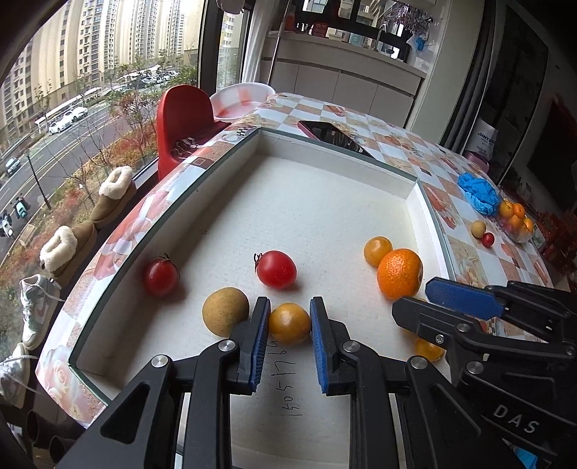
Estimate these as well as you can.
### From the gripper camera's point of view, where exactly is the dark phone? Please answer with x, y, z in m using the axes x right, y down, z forward.
[0.059, -0.193, 0.339]

